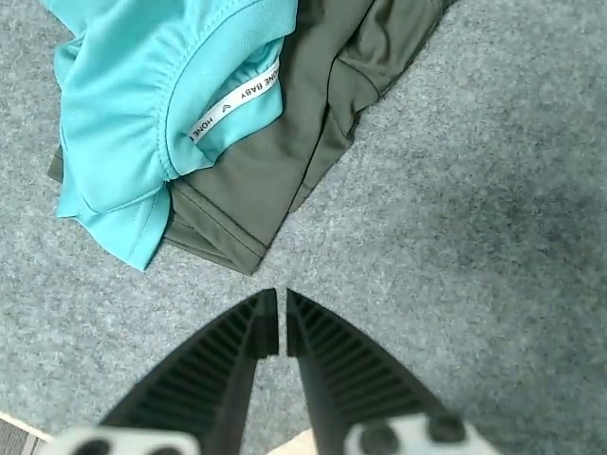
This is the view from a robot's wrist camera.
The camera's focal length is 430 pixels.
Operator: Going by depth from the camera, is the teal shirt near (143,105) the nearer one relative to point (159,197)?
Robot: yes
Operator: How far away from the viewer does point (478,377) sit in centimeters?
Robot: around 23.5 centimeters
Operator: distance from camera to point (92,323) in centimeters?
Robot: around 26.5 centimeters
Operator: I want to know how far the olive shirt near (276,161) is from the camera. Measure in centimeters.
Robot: around 24.3 centimeters
